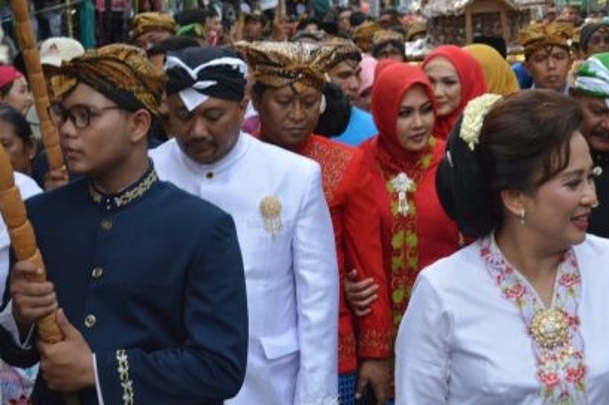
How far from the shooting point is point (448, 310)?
131 inches

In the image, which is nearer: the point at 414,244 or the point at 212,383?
the point at 212,383

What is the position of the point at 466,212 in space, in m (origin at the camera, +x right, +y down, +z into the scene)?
(0.45, 0.03, 3.52)

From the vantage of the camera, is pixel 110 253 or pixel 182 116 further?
pixel 182 116

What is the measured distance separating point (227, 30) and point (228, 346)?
1533 cm

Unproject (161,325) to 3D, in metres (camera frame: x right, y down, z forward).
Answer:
(-0.39, 0.33, 3.43)

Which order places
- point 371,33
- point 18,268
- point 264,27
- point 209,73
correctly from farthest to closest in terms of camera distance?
1. point 264,27
2. point 371,33
3. point 209,73
4. point 18,268

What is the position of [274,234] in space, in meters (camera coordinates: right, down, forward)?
(-0.11, 0.11, 4.54)

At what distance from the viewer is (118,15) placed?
589 inches

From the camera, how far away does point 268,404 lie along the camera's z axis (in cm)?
446

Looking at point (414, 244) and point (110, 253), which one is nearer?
point (110, 253)

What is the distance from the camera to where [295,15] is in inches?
1070

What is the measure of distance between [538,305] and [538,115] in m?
0.51

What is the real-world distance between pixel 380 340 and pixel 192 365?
1.87 meters

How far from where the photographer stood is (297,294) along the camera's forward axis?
15.0 ft

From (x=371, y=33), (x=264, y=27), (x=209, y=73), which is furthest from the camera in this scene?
(x=264, y=27)

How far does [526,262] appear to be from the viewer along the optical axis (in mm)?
3413

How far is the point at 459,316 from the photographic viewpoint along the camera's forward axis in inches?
130

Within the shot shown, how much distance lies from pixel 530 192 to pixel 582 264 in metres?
0.25

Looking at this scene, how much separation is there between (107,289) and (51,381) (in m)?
0.30

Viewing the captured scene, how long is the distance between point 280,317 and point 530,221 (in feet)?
4.66

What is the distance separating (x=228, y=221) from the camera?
3.52m

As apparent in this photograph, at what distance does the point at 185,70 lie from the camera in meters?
4.52
